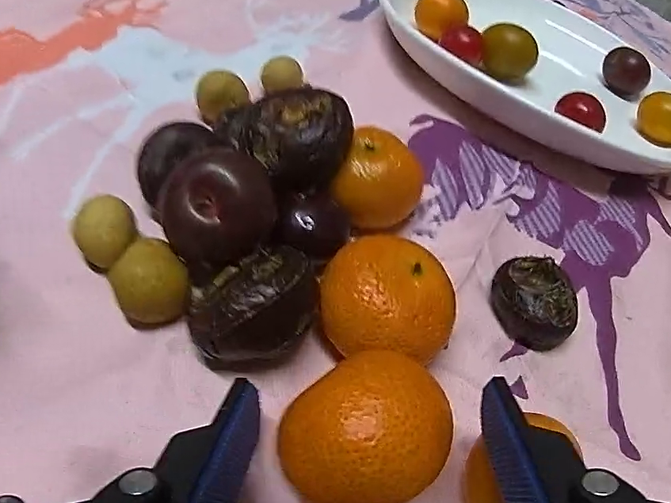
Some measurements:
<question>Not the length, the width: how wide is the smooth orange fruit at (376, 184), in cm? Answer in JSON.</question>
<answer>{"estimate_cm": 3.2}</answer>
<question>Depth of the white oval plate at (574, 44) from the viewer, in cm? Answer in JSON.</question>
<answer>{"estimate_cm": 37.1}</answer>
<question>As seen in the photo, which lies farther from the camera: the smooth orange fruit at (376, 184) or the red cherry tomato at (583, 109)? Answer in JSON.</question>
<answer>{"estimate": "red cherry tomato"}</answer>
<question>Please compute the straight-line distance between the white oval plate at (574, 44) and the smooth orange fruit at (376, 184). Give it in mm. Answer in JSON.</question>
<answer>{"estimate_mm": 308}</answer>
